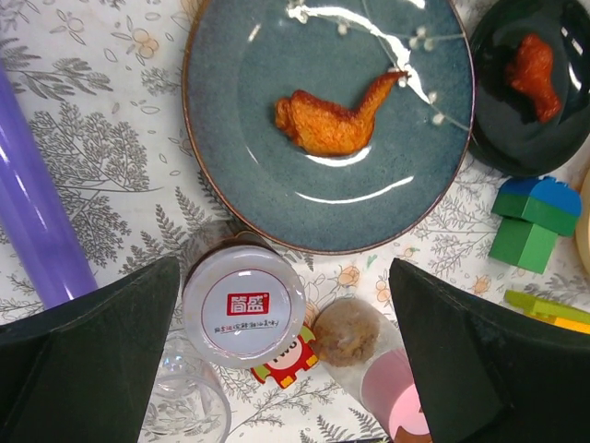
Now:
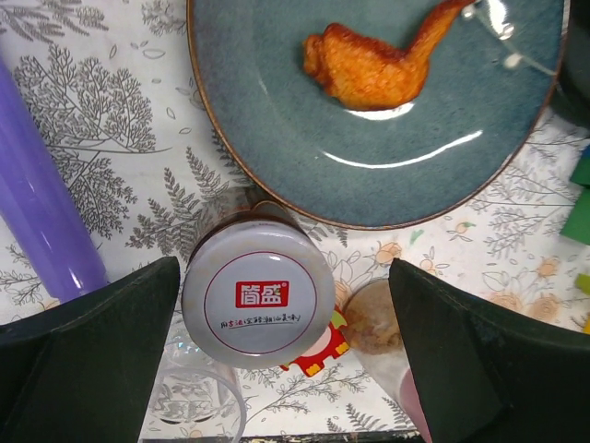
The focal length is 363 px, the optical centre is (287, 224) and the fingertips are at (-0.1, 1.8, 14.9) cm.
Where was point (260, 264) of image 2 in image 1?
[246, 279]
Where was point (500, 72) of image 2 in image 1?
[429, 127]
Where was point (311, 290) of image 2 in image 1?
[287, 300]
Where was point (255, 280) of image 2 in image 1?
[242, 292]
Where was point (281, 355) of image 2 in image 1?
[263, 357]
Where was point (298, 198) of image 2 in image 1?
[272, 229]
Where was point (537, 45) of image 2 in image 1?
[455, 108]
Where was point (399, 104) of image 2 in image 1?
[352, 152]
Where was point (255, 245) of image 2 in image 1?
[242, 263]
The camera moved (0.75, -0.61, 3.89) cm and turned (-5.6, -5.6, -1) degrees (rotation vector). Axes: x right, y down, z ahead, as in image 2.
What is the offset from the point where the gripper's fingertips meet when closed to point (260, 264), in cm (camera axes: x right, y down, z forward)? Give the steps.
Match in image 1: (246, 279)
Lens distortion: small
Corrected for the turn = (246, 279) rotated by (5.6, 5.6, 1) degrees = (281, 242)
Shift in y = 242 - 264 = -22 px
Pixels from centre = 242 - 224 = 18 px
Depth = (focal length * move down - pixels from centre * move ahead) / shift = (363 * (-0.61) - 18 * 3.89) / (-22) = (-221.43 - 70.02) / (-22) = -291.45 / (-22) = 13.2 cm
Right of the camera = (x - centre x) * depth / focal length = (260 - 287) * 13.2 / 363 = -1.0 cm
Down from the camera = (y - centre y) * depth / focal length = (264 - 224) * 13.2 / 363 = 1.5 cm
From the fingertips = (right, down, depth) - fingertips = (-1.0, 1.5, 13.2) - (-0.1, 1.8, 14.9) = (-0.9, -0.3, -1.7) cm
If I closed now, would that point be between the fingertips? maybe
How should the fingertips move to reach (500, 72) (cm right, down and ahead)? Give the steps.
Match in image 1: (429, 127)
Lens distortion: small
Corrected for the turn = (429, 127) rotated by (5.6, 5.6, 1) degrees = (479, 85)
Shift in x = 479 - 500 = -21 px
Pixels from centre = 479 - 287 = 192 px
Depth = (focal length * move right - pixels from centre * move ahead) / shift = (363 * 0.75 - 192 * 3.89) / (-21) = (272.25 - 746.88) / (-21) = -474.63 / (-21) = 22.6 cm
Right of the camera: about 13.4 cm
Down from the camera: about -9.6 cm
From the fingertips = (right, down, depth) - fingertips = (13.4, -9.6, 22.6) - (-0.1, 1.8, 14.9) = (13.5, -11.4, 7.7) cm
If I closed now, would that point be between the fingertips? no
